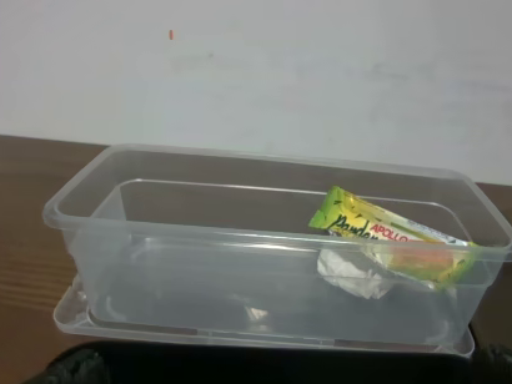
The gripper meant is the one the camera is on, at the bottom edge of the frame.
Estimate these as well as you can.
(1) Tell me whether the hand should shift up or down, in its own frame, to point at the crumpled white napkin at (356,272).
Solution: down
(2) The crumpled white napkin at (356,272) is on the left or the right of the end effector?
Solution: right
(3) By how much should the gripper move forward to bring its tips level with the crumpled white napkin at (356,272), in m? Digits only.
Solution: 0.16
